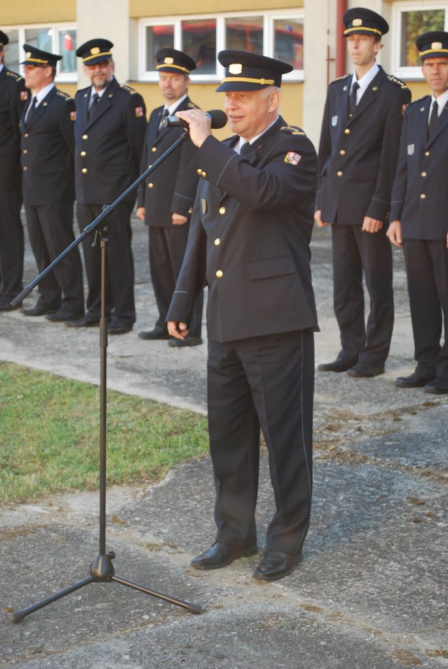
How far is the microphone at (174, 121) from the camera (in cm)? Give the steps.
Opposite edges: (162, 119), (227, 119)
True size across the line of sight ≈ 22.5 cm
Apparent size = 227 - 162 = 65 px
Focal length ≈ 1720 px
Depth = focal length × true size / apparent size = 1720 × 22.5 / 65 = 595.4 cm
